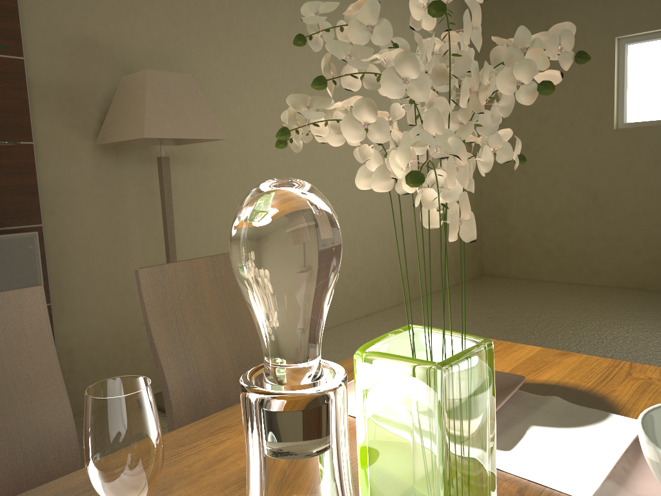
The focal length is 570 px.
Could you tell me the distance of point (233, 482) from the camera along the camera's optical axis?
32.5 inches

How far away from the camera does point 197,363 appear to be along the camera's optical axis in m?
1.46

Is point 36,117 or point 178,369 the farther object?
point 36,117

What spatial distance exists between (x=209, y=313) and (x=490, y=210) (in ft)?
17.5

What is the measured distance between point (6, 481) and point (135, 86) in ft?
7.21

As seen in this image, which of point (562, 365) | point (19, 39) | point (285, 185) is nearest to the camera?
point (285, 185)

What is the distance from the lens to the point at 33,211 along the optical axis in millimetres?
2841

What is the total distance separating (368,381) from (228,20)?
3.58 metres

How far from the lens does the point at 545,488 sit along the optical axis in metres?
0.77

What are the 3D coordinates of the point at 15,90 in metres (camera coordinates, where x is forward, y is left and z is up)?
(2.75, 1.51, 0.76)

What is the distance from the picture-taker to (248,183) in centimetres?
391

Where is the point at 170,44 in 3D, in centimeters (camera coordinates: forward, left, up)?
(341, 95, 121)

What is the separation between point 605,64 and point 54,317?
17.0 feet

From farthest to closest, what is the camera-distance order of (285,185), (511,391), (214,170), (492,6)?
(492,6)
(214,170)
(511,391)
(285,185)

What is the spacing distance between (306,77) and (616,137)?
3.14 meters

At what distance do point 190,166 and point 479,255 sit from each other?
12.9 feet

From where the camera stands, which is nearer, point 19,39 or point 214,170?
point 19,39

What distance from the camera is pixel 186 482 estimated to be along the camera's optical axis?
83cm

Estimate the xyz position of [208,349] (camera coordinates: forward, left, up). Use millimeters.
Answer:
(1504, 320, -265)

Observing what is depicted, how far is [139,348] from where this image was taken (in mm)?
3356

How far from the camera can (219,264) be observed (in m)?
1.60

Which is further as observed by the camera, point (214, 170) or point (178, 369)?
point (214, 170)

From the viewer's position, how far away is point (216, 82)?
12.0 feet
